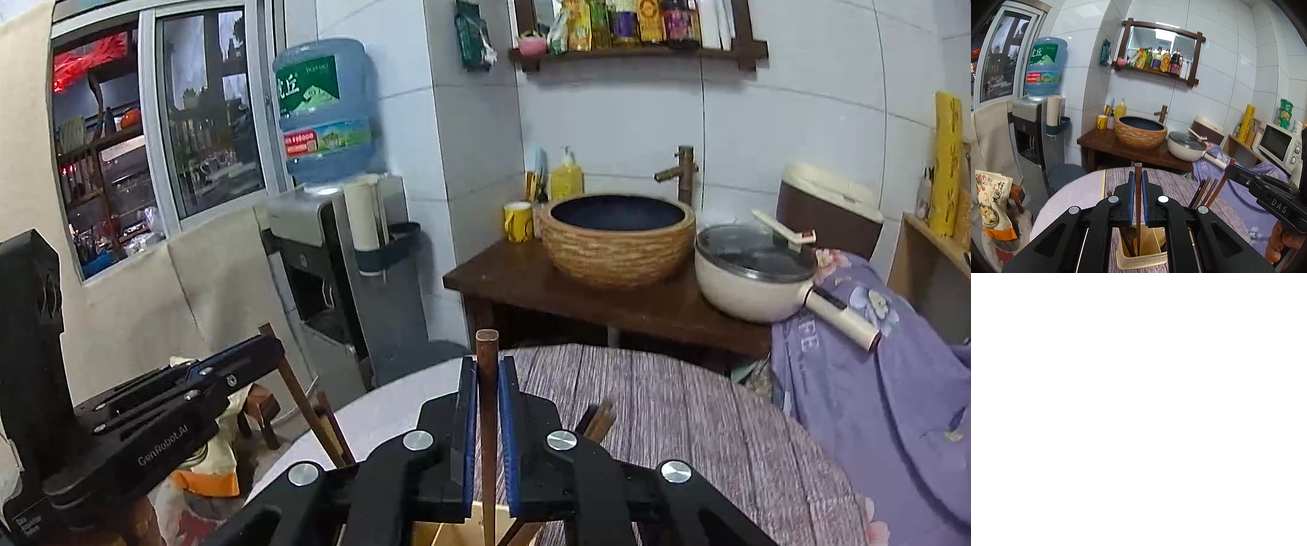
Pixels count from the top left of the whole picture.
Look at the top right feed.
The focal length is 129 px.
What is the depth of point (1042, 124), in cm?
59.8
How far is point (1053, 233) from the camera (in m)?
0.044
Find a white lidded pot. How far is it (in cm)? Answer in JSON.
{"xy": [1187, 147], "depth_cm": 74.2}
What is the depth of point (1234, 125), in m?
1.069
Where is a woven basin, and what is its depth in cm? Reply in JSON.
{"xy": [1141, 132], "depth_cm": 76.6}
